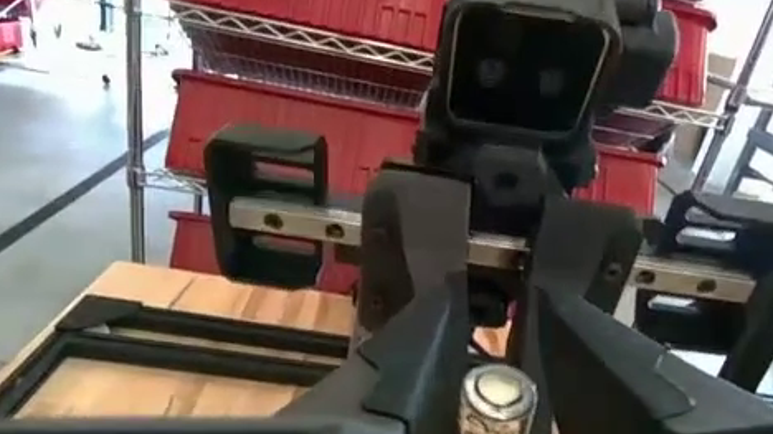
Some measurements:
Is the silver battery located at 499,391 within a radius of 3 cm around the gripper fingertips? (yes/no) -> Yes.
